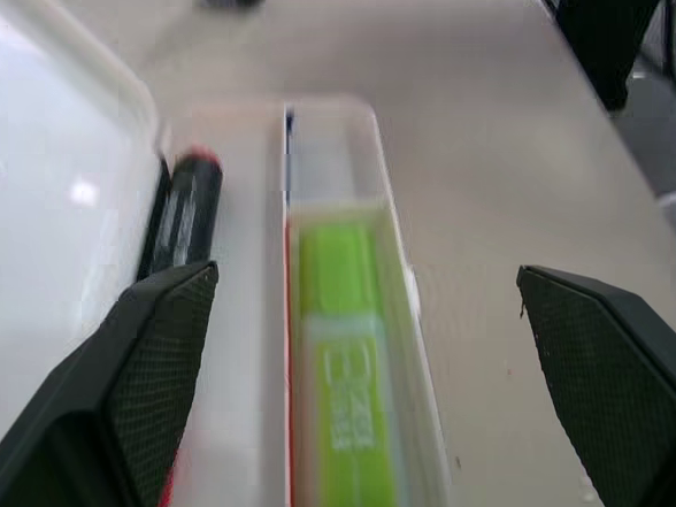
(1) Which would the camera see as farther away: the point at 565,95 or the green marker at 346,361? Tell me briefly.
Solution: Farther: the point at 565,95
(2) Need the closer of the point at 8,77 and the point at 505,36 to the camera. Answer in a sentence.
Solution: That's the point at 8,77.
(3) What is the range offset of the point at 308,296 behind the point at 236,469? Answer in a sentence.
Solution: I'd say 2.1 cm.
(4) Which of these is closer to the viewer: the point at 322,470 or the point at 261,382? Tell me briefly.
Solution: The point at 322,470, it seems.
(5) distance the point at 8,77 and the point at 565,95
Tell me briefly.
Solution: Best guess: 23.8 cm.
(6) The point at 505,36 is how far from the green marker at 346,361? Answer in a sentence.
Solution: I get 22.9 cm.
